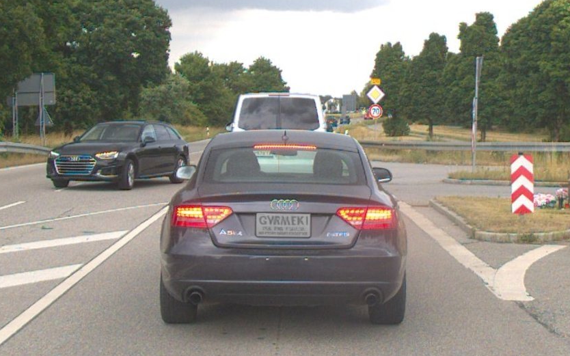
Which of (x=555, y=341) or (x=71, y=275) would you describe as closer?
(x=555, y=341)

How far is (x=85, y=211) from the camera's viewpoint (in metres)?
18.1

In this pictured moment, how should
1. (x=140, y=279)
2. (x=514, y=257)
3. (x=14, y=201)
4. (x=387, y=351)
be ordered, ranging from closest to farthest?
(x=387, y=351), (x=140, y=279), (x=514, y=257), (x=14, y=201)

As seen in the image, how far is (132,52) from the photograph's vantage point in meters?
72.7

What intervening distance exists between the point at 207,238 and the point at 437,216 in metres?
10.3

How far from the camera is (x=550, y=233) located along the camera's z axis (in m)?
13.8

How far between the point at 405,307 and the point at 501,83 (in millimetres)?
63591

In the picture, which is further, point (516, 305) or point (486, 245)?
point (486, 245)

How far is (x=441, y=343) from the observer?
7.62 meters

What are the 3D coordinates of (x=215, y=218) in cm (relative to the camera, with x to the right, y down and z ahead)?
(-46, 26, 743)

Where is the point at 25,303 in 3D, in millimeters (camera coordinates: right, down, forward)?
(-2104, 969, 9070)

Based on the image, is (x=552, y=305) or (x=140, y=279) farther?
(x=140, y=279)

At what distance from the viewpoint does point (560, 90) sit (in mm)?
71080

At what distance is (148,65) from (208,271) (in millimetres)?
67899

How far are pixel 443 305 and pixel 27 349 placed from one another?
3424 millimetres

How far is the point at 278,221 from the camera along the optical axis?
7.44m

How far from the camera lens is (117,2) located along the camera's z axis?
244 ft

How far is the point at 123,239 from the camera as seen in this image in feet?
45.2

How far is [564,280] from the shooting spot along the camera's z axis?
415 inches

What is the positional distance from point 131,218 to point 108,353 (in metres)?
9.77

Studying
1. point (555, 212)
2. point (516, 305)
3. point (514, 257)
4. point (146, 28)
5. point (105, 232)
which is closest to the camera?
point (516, 305)

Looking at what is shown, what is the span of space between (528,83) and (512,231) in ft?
183

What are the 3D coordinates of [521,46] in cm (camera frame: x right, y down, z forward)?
(1478, -783, 6832)
